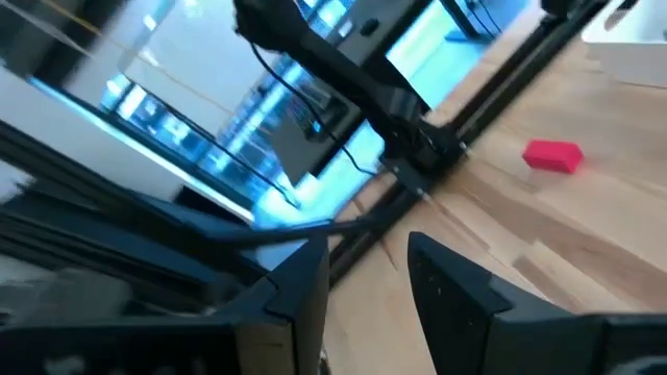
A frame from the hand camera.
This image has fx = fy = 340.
the red block est. width (mm) ... 38
depth reading for the red block (mm) ... 435
